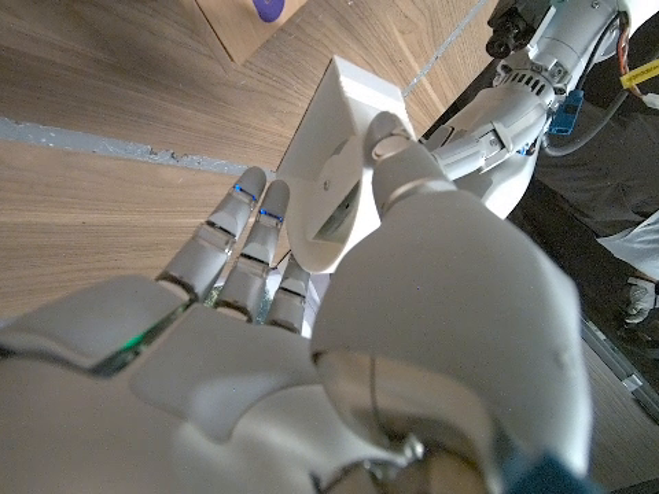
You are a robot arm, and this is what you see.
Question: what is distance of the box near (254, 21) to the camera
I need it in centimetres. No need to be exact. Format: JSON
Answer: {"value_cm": 20}

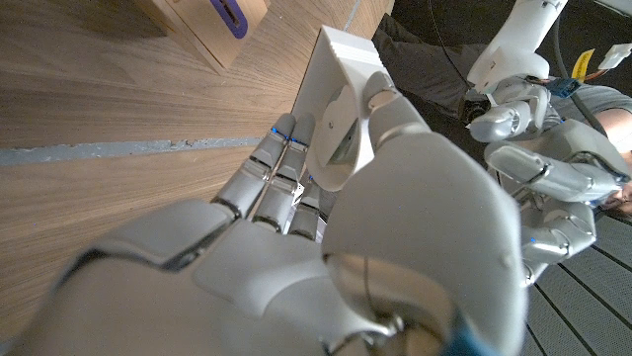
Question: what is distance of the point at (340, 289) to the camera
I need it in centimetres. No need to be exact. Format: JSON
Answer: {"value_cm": 6}

